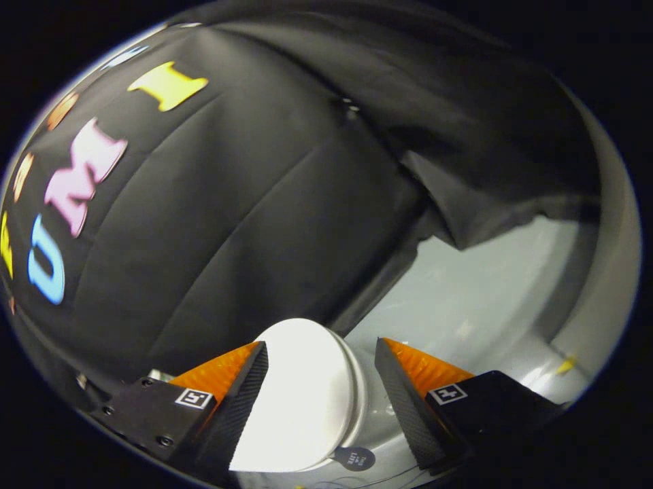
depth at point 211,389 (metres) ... 0.07
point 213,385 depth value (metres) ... 0.07
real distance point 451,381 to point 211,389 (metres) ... 0.11
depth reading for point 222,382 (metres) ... 0.08
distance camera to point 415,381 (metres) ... 0.08
